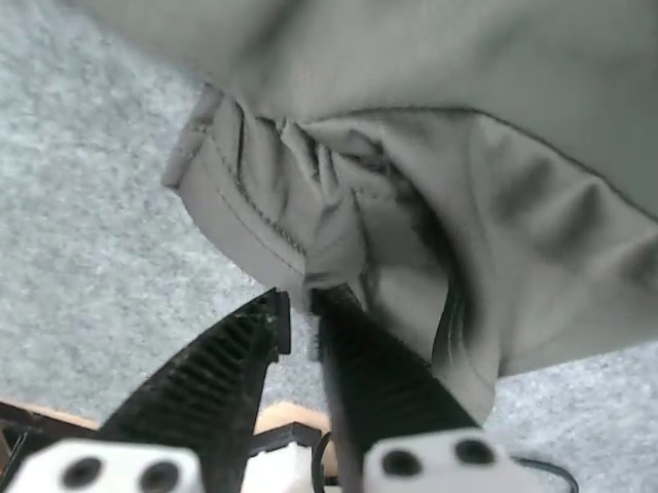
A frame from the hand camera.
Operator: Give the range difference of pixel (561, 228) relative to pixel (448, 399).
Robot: Around 3.7cm
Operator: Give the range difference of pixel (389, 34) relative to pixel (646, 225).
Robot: Around -2.0cm
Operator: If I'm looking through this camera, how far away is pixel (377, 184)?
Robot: Around 11.9cm
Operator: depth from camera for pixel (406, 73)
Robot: Around 10.4cm
